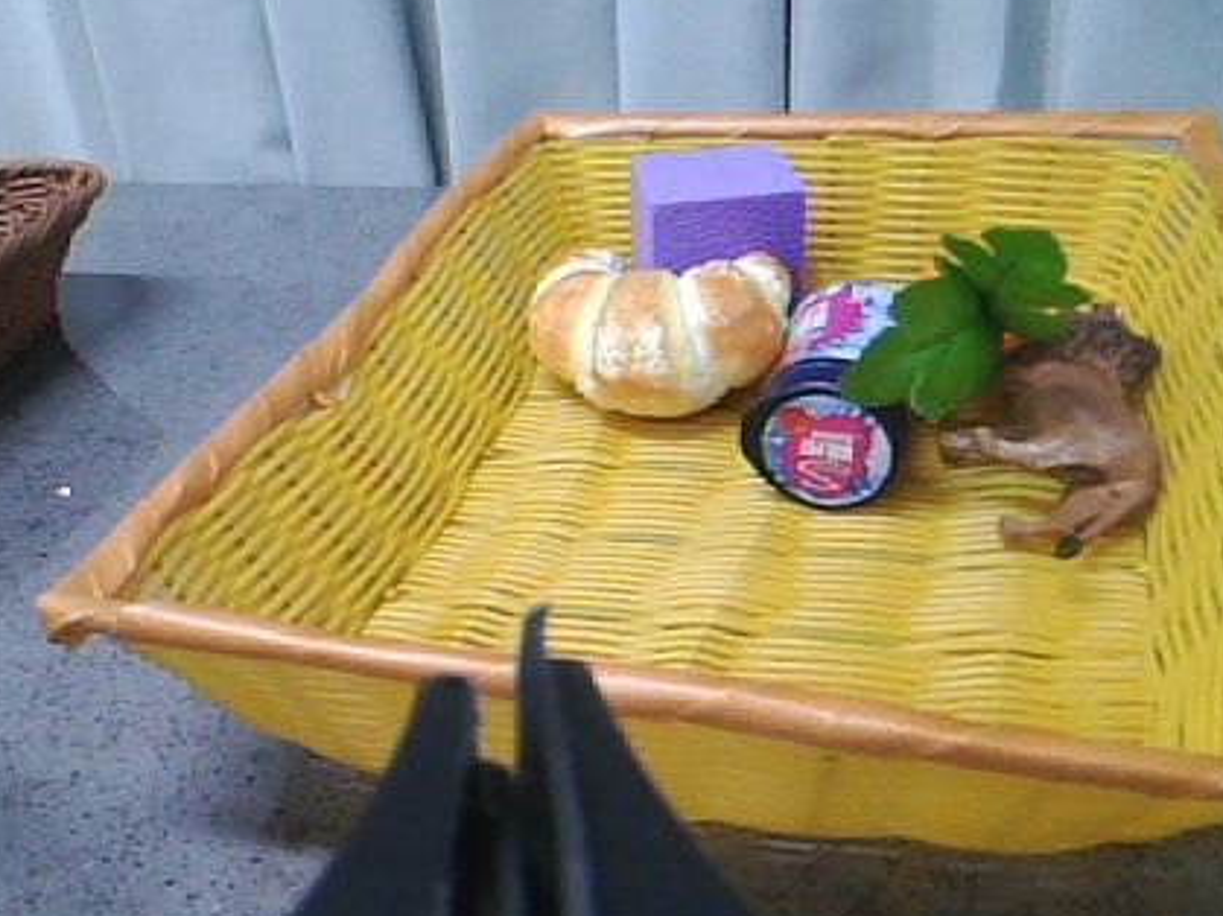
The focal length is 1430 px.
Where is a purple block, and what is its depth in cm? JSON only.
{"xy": [707, 202], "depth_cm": 52.8}
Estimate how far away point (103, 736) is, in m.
0.410
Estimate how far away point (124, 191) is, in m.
0.855
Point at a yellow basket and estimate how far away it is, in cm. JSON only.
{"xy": [871, 669], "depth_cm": 39.1}
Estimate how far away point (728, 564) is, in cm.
43.9
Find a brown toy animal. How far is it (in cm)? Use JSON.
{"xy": [1069, 427], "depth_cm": 44.3}
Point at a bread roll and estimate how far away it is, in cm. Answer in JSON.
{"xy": [643, 339], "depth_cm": 49.6}
